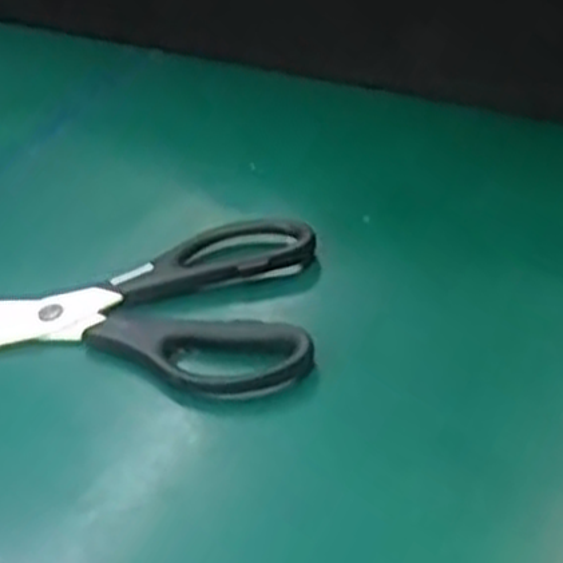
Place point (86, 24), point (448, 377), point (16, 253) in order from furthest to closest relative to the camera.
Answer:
point (86, 24) → point (16, 253) → point (448, 377)

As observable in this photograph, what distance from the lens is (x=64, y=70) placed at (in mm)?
666

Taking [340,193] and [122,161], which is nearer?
[340,193]

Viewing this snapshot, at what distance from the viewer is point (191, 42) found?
66.0 centimetres

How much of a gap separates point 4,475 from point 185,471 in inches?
2.72

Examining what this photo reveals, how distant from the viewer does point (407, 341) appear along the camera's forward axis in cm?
43.7

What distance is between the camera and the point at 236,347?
427 millimetres

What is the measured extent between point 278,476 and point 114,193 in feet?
0.726

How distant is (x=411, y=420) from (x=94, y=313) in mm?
147

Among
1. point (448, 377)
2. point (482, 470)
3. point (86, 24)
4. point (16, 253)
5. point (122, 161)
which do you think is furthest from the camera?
point (86, 24)

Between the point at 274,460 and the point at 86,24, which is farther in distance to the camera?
the point at 86,24

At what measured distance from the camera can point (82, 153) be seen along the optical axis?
0.587 metres

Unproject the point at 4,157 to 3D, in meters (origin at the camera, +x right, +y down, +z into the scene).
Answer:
(-0.154, -0.069, 0.599)

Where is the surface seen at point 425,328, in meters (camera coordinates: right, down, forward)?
(0.061, 0.020, 0.440)

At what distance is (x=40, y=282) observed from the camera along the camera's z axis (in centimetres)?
48.5

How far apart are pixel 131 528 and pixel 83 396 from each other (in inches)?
2.88

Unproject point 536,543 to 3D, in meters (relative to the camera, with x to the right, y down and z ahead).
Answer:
(0.083, 0.085, 0.337)

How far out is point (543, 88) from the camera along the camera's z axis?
0.545 meters

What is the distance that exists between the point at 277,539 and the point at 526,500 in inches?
3.38

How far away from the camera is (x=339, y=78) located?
616mm

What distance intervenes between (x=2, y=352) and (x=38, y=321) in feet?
0.066

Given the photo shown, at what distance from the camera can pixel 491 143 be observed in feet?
1.802

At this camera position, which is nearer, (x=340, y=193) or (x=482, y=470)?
(x=482, y=470)
